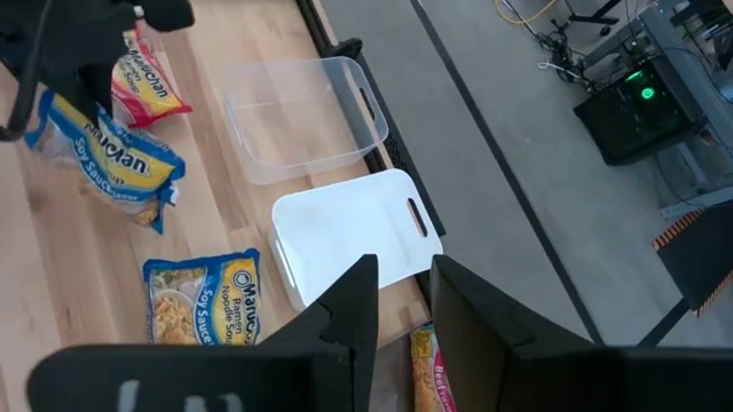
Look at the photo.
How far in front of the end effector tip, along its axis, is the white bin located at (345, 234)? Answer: 37.3 centimeters
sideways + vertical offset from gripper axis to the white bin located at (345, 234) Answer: left 4.6 centimeters and down 15.8 centimeters
